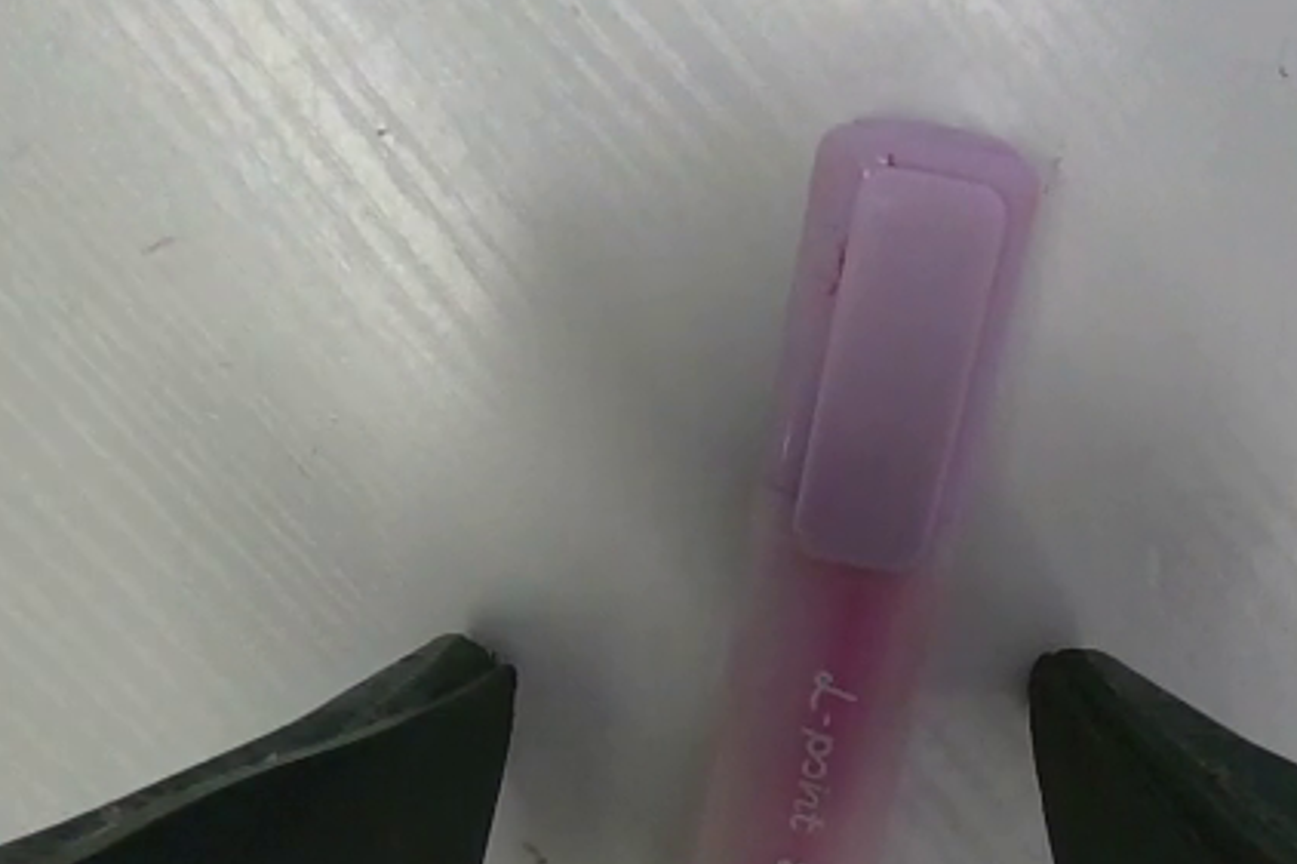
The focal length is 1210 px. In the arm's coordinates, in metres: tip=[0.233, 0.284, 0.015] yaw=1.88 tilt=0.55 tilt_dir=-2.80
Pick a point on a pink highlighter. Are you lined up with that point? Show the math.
Pink highlighter: at (923, 207)
Going straight down, the gripper lands at: (768, 670)
Gap right in the image ≈ 0.016 m
Gap up in the image ≈ 0.057 m
Image right, in the arm's axes = (cos(yaw), sin(yaw)) = (cos(1.88), sin(1.88)) = (-0.304, 0.953)
Image up, in the arm's axes = (-sin(yaw), cos(yaw)) = (-0.953, -0.304)
Move = gap right × image right + gap up × image up = 0.016 × (-0.304, 0.953) + 0.057 × (-0.953, -0.304) = (-0.059, -0.002) m
Target = tip + move = (0.233, 0.284) + (-0.059, -0.002) = (0.174, 0.282) m
Distance to move = √((-0.059)² + (-0.002)²) = 0.059 m
Lined up (within 0.02 m)? 0.059 ≥ 0.02, so no
